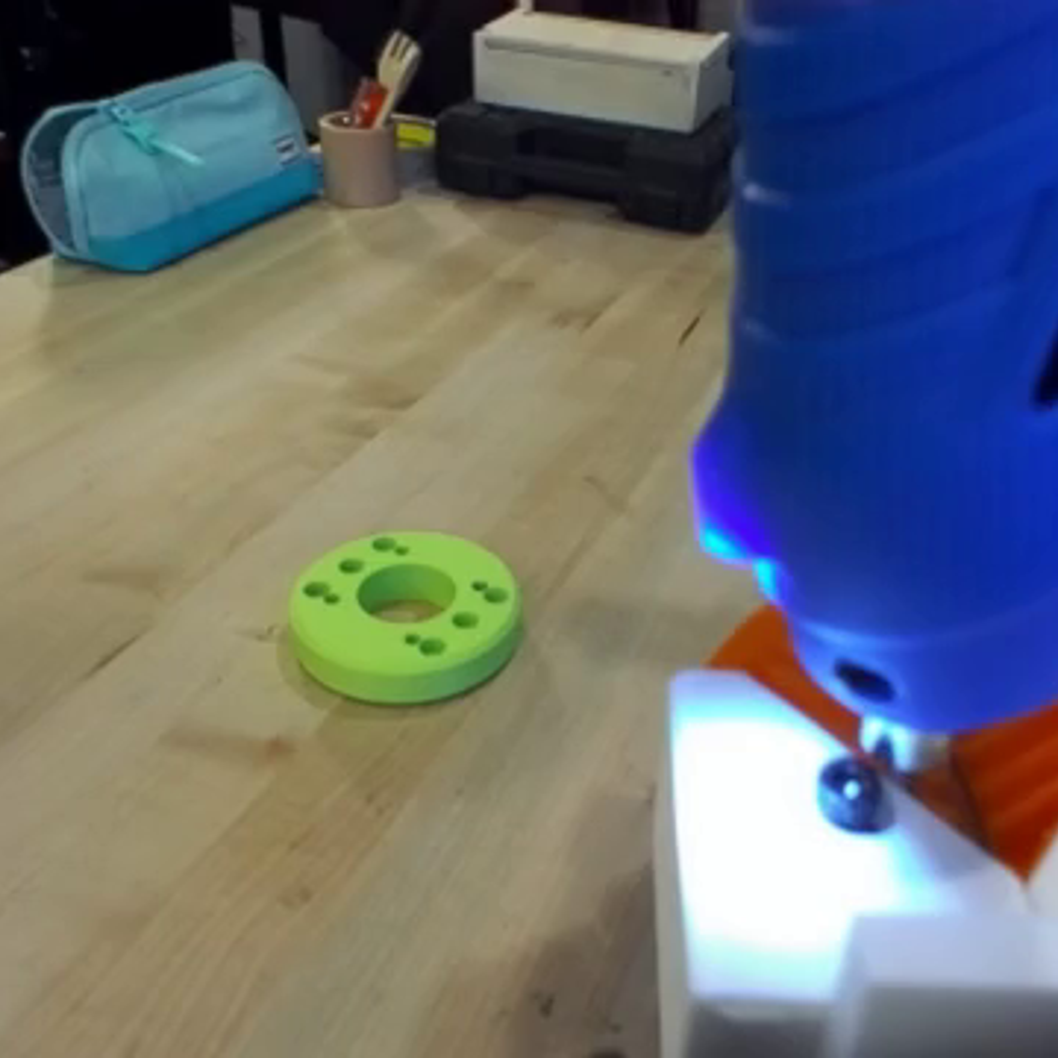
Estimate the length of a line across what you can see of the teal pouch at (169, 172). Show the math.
Actual size ≈ 10.7 cm
Edges: (147, 87), (189, 249)
Size in pixels = sqrt((189 - 147)^2 + (249 - 87)^2) = 167 px
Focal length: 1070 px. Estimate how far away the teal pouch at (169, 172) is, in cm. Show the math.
Distance from the camera = focal length * actual size / size in pixels = 1070 * 10.7 / 167 = 68.6 cm
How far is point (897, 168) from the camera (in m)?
0.090
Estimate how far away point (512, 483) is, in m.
0.518
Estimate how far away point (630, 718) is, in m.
0.393
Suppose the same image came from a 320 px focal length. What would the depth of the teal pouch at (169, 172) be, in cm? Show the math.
Distance from the camera = focal length * actual size / size in pixels = 320 * 10.7 / 167 = 20.5 cm
